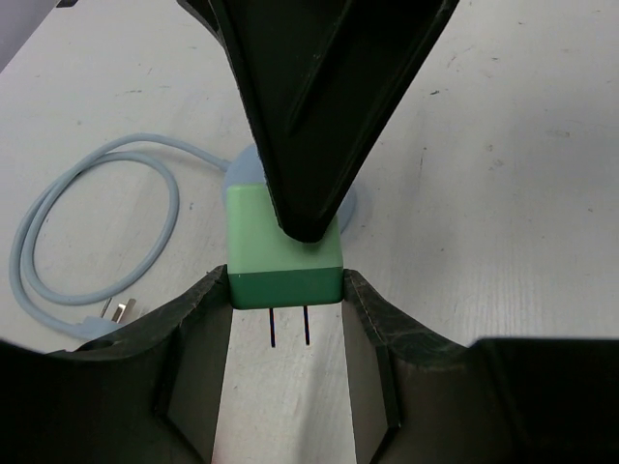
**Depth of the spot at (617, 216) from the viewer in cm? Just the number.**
25.2

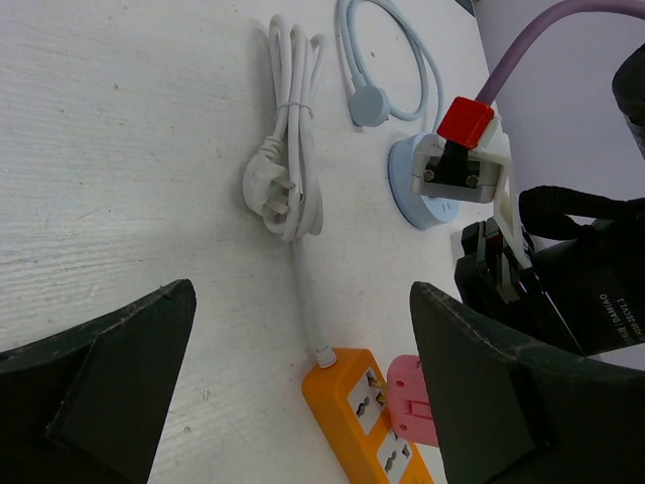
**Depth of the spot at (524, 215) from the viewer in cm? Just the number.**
18.0

